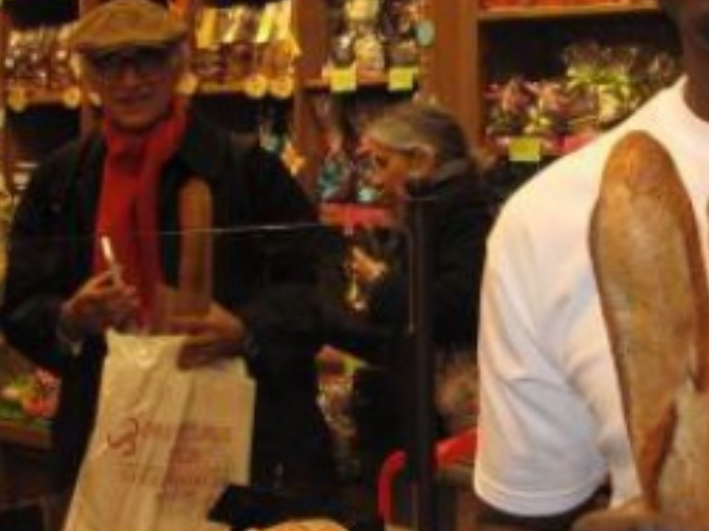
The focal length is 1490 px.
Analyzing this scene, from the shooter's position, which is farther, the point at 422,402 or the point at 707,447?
the point at 422,402

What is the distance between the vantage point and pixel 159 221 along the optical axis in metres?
2.58

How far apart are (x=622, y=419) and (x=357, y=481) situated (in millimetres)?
938

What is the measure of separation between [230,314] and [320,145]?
244cm

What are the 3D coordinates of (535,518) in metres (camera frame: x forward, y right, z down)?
(1.20, 0.15, 0.20)

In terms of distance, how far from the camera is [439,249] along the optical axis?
2603 millimetres

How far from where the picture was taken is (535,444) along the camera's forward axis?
1.17m

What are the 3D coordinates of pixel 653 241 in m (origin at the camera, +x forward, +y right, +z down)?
(1.07, 0.22, -0.02)

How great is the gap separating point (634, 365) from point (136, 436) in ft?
3.08

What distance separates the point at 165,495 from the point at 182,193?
863 mm

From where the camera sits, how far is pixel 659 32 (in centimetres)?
373

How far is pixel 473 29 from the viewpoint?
3817 millimetres

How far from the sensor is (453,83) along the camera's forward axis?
12.7 feet

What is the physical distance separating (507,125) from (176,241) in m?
2.03

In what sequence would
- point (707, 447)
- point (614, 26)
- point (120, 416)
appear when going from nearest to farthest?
point (707, 447) < point (120, 416) < point (614, 26)

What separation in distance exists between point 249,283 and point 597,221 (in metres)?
0.87

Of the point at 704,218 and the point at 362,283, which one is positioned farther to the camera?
the point at 362,283

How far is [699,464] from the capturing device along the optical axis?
3.40ft

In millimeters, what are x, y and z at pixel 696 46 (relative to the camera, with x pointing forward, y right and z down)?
(1092, 255, -164)

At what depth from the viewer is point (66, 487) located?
1.88m

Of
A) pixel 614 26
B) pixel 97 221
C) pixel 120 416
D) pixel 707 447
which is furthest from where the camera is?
pixel 614 26

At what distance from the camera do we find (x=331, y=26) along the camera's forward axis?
4267mm

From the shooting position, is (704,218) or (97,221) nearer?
(704,218)
